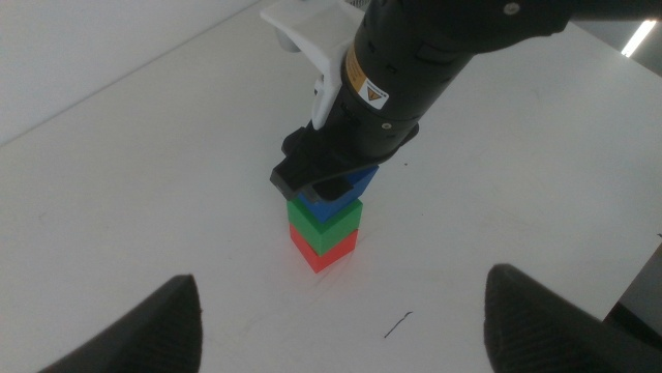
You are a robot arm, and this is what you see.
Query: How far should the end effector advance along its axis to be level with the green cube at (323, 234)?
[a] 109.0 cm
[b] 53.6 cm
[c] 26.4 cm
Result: c
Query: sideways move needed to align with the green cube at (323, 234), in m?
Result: left by 0.010 m
